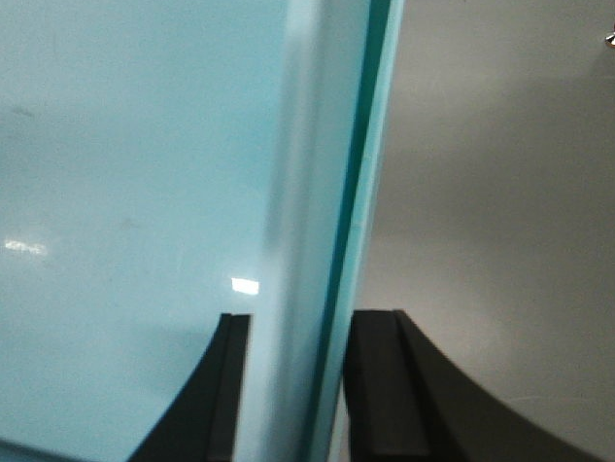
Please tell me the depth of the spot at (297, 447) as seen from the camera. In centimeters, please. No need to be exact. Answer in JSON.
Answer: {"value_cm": 11}
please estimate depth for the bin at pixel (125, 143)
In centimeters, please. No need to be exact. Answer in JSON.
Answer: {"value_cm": 19}
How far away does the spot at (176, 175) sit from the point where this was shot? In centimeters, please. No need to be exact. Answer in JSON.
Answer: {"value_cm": 19}
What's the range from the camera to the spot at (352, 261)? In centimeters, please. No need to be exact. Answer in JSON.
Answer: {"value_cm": 12}
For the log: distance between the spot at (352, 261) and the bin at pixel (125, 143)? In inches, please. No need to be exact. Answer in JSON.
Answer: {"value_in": 5}
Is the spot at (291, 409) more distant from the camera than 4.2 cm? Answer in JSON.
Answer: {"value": true}
